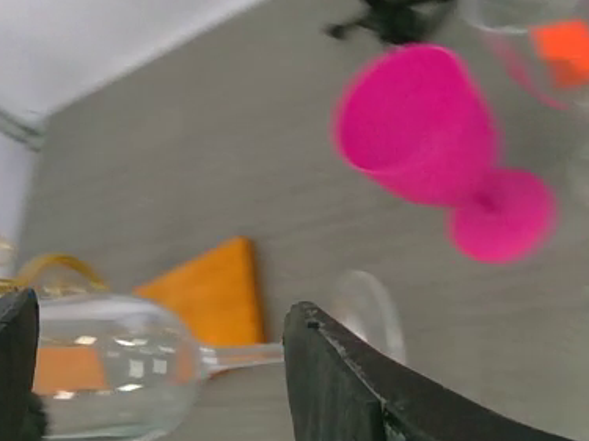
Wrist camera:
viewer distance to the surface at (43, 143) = 99.1cm
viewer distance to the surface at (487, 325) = 50.6cm
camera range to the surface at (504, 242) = 52.1cm
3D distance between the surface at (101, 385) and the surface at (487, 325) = 32.5cm
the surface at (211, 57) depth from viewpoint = 82.4cm
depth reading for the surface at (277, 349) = 59.0cm
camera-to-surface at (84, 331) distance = 25.5cm
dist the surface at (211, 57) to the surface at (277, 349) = 39.7cm
